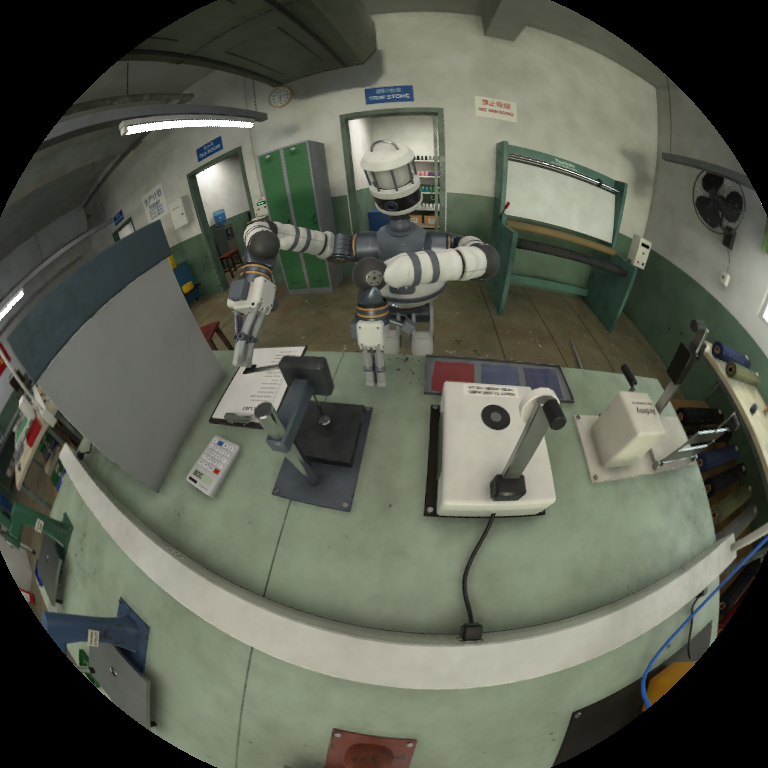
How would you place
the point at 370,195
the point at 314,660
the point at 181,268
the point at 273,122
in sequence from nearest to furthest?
the point at 314,660, the point at 273,122, the point at 181,268, the point at 370,195

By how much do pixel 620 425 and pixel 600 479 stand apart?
0.425ft

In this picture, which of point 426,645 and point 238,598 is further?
point 238,598

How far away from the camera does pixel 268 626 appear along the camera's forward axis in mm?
219

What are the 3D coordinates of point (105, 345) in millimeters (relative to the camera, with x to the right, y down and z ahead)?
(-583, -81, 289)

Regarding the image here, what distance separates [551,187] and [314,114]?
2.65 metres

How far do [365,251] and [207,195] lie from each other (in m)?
5.66

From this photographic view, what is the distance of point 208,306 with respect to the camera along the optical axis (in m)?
3.11

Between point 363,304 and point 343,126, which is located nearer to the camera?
point 363,304

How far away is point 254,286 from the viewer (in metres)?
0.38

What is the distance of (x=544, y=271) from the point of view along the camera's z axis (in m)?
2.54

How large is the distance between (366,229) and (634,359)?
4.53m

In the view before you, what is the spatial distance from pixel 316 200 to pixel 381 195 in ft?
6.83

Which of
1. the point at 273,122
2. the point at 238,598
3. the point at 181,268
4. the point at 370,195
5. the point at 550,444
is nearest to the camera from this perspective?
the point at 238,598

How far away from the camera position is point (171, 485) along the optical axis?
1.464 feet

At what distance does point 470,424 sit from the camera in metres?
0.43

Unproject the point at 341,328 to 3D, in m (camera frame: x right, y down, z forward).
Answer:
(-0.391, -0.510, 2.259)

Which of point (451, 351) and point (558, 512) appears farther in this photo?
point (451, 351)

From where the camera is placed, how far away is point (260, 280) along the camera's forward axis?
1.253 feet

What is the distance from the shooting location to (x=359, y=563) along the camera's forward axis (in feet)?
1.17

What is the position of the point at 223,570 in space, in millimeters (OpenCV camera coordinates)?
(-314, 365, 326)

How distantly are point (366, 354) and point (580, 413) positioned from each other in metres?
0.57

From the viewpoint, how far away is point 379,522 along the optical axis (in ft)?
1.34
